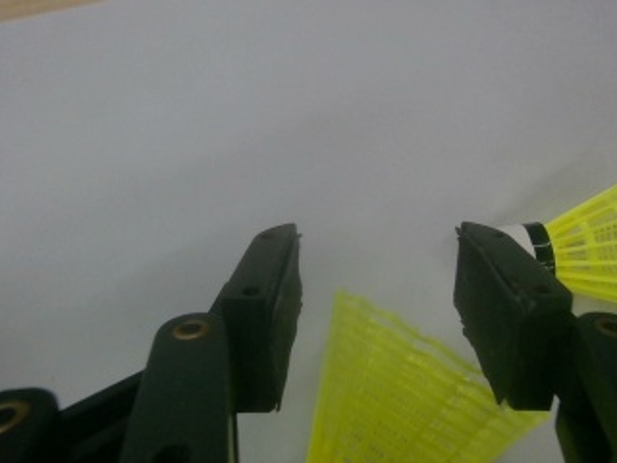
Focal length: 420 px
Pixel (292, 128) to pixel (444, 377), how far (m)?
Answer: About 0.128 metres, straight-line.
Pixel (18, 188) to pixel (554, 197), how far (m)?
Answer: About 0.230 metres, straight-line.
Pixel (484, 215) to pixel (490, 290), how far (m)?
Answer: About 0.106 metres, straight-line.
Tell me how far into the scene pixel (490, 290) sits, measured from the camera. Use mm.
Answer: 81 millimetres, roughly.
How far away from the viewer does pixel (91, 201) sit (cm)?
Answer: About 17.7 centimetres.
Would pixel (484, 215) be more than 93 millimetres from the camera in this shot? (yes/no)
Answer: Yes
